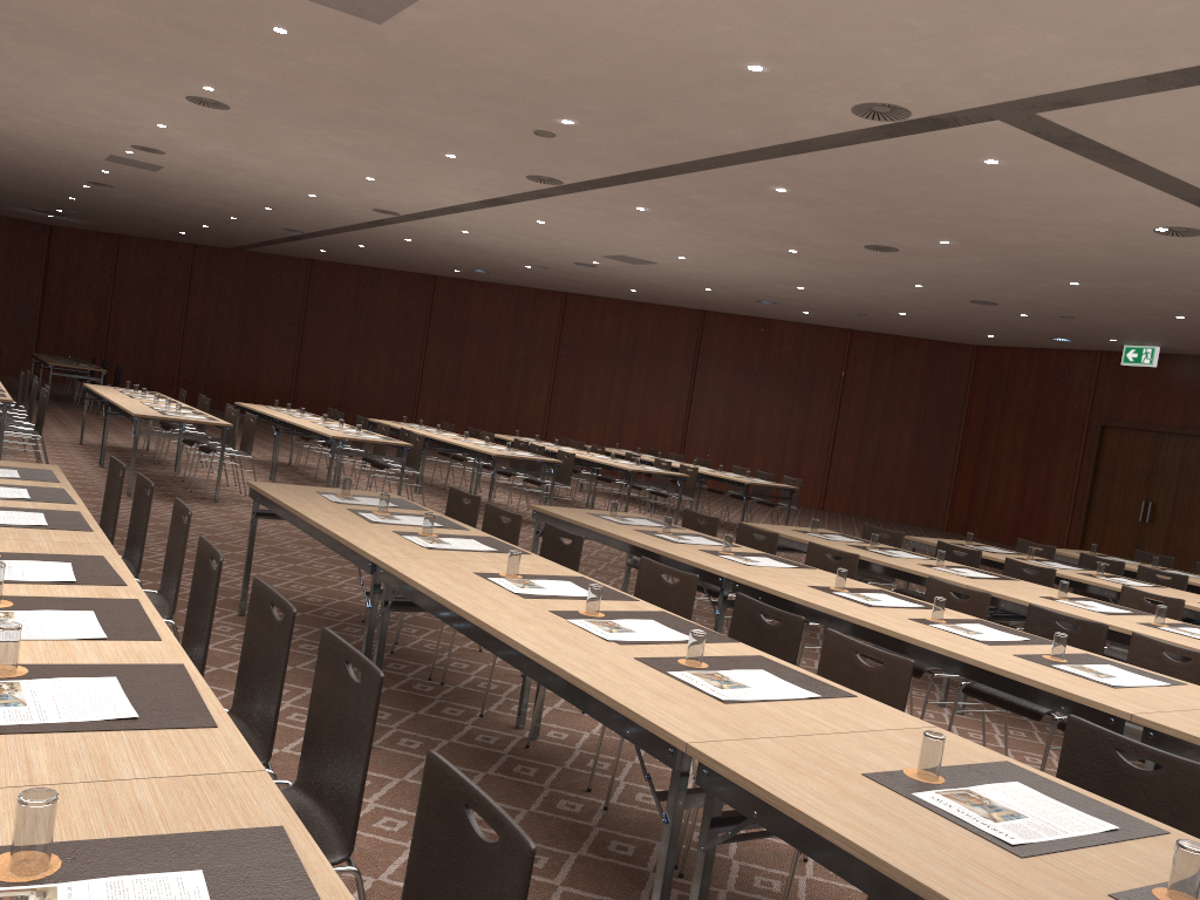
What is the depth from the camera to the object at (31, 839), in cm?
154.1
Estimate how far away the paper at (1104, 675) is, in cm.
434.0
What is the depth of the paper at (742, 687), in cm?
326.3
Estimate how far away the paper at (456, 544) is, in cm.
516.5
